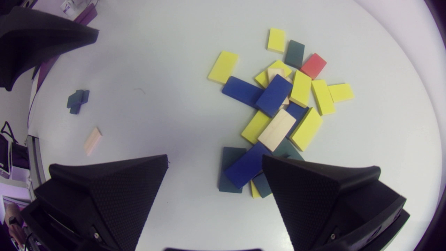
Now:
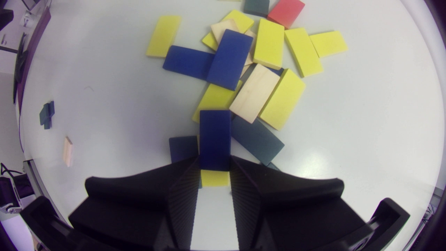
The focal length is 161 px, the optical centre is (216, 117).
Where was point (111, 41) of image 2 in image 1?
[172, 57]
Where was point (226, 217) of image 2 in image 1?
[251, 224]
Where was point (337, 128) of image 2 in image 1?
[344, 155]
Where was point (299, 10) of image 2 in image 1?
[322, 67]
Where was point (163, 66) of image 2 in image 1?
[222, 90]
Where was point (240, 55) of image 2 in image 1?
[282, 93]
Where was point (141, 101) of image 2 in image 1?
[197, 113]
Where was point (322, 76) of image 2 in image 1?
[334, 116]
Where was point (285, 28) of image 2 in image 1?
[312, 79]
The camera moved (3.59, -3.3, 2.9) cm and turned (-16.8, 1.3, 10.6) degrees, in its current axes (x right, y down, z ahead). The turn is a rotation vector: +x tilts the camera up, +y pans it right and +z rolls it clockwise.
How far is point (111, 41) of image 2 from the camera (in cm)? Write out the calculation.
In image 1: (172, 57)
Lens distortion: too large to triangulate
Depth ≈ 13.1 cm
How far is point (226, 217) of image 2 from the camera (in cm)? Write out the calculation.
In image 1: (251, 224)
Lens distortion: too large to triangulate
Depth ≈ 12.0 cm
